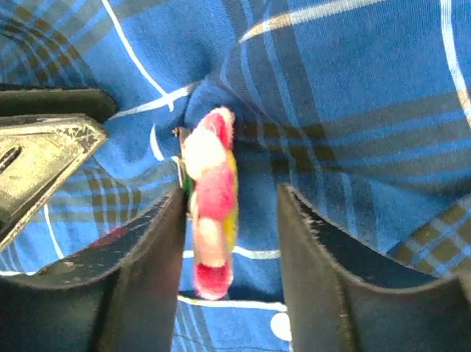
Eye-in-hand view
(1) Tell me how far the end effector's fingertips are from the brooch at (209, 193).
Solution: 1.7 centimeters
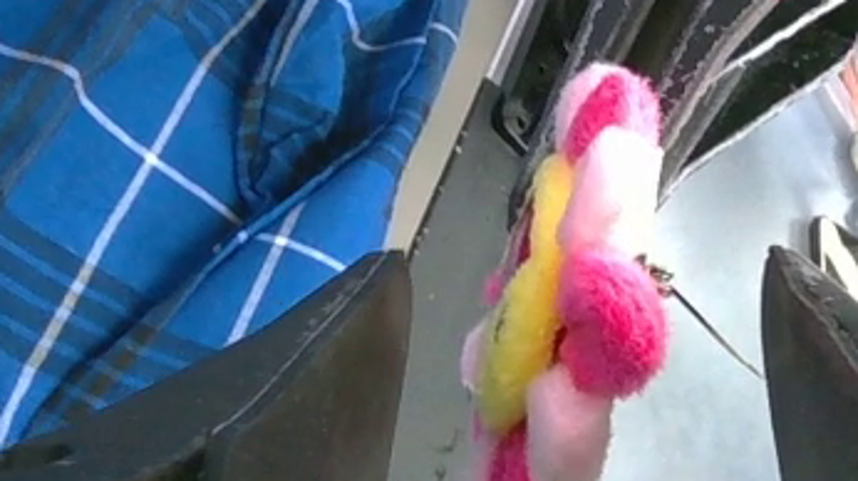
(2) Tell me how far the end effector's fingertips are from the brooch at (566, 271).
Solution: 3.6 centimeters
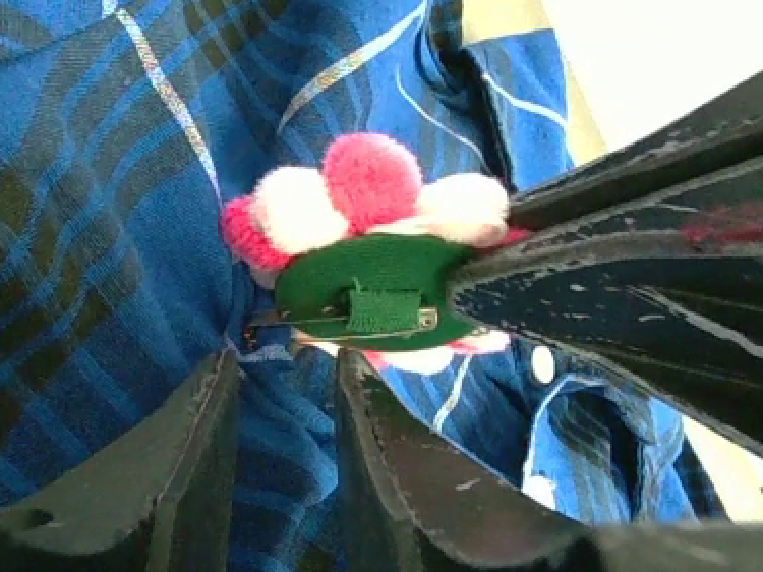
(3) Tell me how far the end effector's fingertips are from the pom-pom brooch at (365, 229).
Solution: 3.2 centimeters
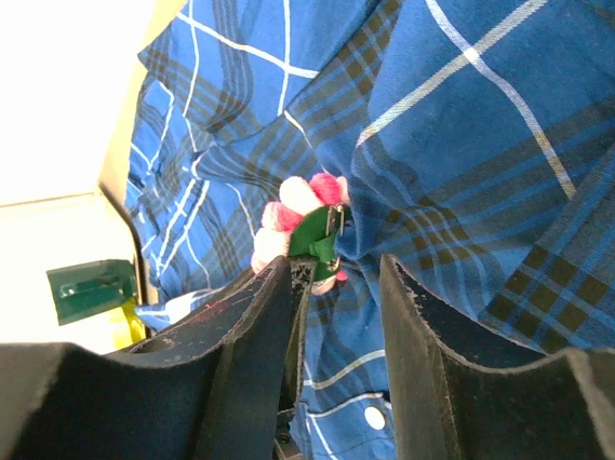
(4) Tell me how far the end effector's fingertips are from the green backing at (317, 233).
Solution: 4.7 centimeters
